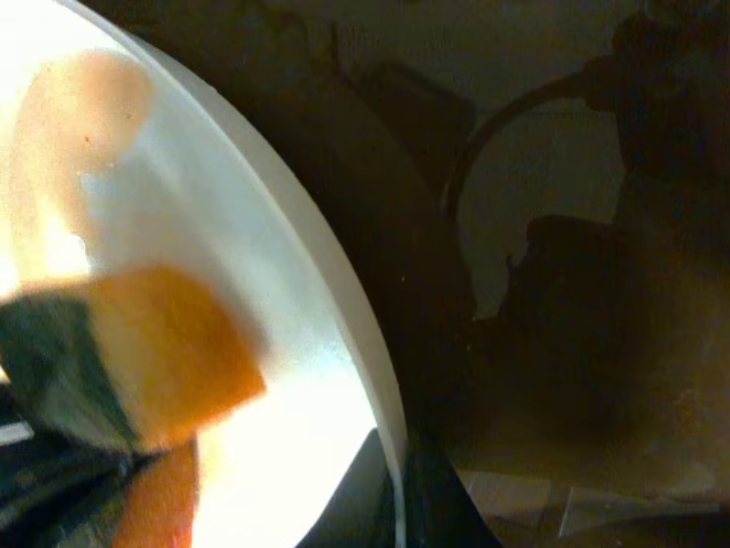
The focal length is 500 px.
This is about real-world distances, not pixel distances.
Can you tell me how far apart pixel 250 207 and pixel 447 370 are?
2.05 inches

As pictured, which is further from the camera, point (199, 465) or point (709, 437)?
point (199, 465)

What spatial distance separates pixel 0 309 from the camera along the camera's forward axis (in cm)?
10.4

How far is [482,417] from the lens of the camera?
0.093 meters

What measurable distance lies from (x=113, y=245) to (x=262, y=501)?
75mm

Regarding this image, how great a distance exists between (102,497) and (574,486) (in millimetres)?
100

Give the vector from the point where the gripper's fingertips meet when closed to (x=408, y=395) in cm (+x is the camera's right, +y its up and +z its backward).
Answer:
(0.2, 1.0, -0.5)

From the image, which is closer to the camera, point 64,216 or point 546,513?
point 546,513

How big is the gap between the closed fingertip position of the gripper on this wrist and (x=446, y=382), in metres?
0.016

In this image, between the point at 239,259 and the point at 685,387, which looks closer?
the point at 685,387

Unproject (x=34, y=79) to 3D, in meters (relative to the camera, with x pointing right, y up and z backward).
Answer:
(-0.079, 0.047, -0.123)

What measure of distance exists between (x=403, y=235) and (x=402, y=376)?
0.095 ft

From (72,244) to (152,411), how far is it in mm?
62

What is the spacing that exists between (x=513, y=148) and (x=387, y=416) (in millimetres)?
53

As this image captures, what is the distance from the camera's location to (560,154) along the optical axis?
7.3cm

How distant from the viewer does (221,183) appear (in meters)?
0.106

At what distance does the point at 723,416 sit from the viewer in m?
0.071

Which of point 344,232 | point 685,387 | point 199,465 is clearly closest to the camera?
point 685,387

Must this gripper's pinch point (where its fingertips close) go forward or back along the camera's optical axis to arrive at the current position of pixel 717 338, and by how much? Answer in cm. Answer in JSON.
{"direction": "back", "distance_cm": 2.6}

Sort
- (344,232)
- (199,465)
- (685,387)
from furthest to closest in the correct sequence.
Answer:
1. (199,465)
2. (344,232)
3. (685,387)

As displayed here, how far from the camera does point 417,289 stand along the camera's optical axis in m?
0.091

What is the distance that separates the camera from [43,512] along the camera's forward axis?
0.350 feet

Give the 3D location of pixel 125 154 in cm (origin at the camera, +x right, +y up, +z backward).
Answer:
(-5.5, 2.8, -11.8)

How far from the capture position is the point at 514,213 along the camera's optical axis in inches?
3.11

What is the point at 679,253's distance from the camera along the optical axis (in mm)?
68

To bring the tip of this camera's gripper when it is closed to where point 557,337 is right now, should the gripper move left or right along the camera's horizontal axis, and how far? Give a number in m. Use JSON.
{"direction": "right", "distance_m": 0.026}

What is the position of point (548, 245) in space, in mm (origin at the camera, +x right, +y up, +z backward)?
(30, 5, -78)
